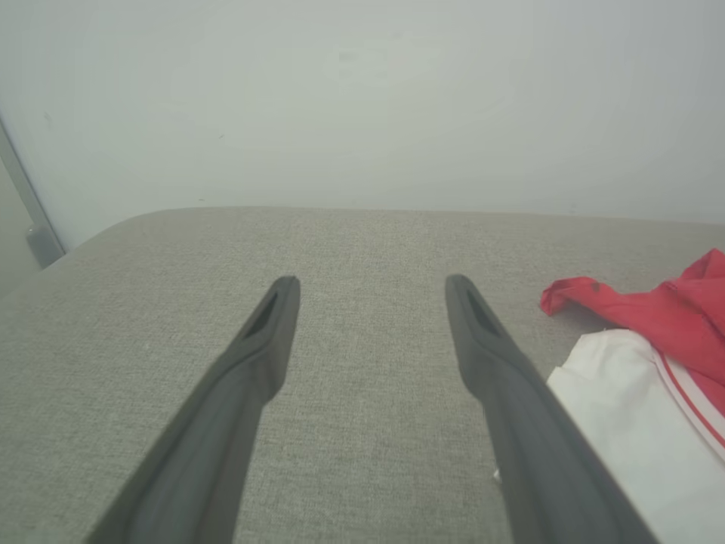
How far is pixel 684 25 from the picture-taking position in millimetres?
437

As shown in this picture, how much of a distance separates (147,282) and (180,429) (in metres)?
0.33

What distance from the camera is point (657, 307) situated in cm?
24.2

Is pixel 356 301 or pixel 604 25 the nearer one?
pixel 356 301

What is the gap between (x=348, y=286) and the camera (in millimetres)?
319

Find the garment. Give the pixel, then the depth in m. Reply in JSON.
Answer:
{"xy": [719, 363], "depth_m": 0.212}

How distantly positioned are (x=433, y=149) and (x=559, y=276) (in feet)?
1.10

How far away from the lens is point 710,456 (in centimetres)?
18.3

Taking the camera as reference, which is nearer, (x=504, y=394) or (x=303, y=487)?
(x=504, y=394)

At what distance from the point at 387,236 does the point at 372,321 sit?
13.7cm

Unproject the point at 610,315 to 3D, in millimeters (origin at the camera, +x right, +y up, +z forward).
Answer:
(170, -30, 243)

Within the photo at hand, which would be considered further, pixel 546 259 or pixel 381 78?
pixel 381 78

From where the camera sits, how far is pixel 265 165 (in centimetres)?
64.0

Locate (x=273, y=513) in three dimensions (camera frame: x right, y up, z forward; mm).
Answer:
(-43, -118, 185)

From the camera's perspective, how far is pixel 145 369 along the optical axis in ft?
0.85

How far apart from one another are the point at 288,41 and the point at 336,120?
126mm

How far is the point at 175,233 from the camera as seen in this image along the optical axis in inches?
17.07

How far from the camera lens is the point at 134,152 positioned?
0.66m
